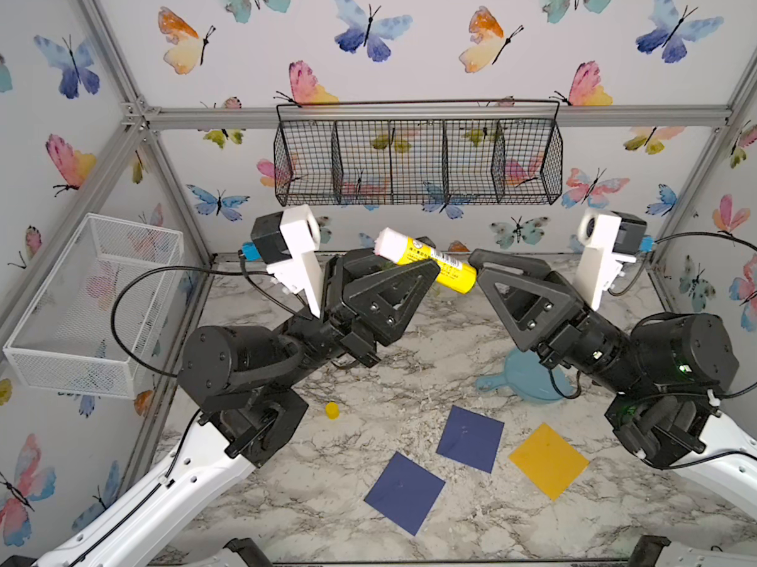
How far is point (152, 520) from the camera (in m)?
0.409
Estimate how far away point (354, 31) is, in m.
0.858
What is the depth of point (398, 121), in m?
0.951
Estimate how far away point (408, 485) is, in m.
0.871
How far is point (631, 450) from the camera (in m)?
0.472
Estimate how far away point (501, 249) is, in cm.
126.9
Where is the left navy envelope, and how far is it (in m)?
(405, 491), 0.868 m
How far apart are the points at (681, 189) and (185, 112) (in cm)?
110.1
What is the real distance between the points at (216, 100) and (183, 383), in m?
0.755
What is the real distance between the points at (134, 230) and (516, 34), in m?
0.749
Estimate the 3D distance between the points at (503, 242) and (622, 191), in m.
0.303
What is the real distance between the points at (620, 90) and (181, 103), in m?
0.872
